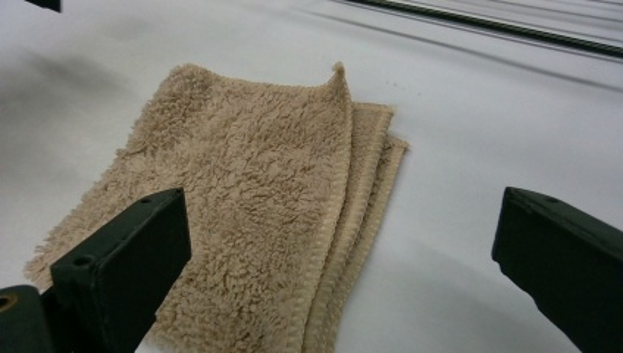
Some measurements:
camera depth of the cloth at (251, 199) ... 0.136 m
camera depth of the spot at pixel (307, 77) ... 0.198 m
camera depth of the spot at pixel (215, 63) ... 0.221 m
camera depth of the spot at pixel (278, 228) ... 0.128 m
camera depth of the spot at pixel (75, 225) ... 0.152 m
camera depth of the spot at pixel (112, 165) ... 0.167 m
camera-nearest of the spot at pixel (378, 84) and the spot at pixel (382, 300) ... the spot at pixel (382, 300)
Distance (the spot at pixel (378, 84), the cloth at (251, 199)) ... 0.102 m
